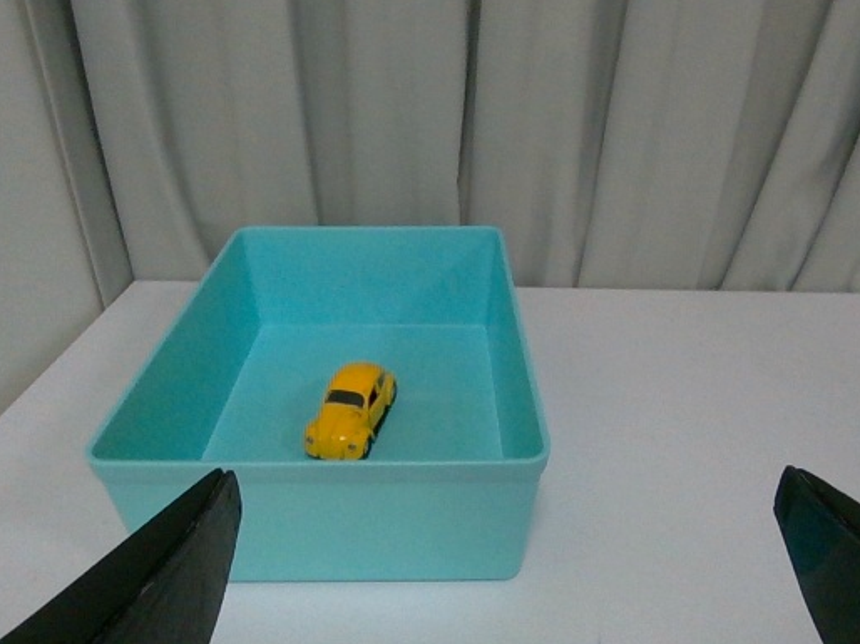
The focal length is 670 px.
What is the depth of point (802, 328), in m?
0.662
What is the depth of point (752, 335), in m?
0.659
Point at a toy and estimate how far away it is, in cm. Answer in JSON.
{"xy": [362, 390], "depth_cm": 45.4}
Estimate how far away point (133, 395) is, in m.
0.383
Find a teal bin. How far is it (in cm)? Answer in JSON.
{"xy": [295, 303], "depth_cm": 61.4}
